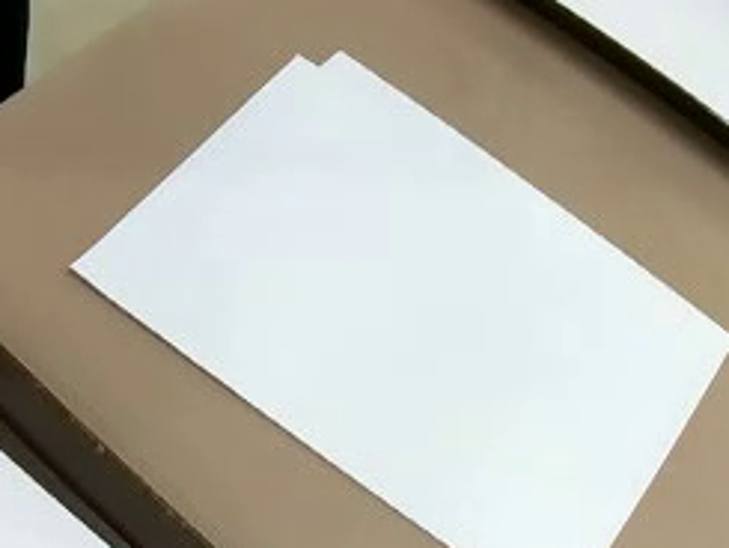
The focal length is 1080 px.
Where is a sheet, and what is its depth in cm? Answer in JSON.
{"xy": [474, 355], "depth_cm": 55.1}
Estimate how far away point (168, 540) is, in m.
0.456
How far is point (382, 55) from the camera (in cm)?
66.0
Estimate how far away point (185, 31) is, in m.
0.647
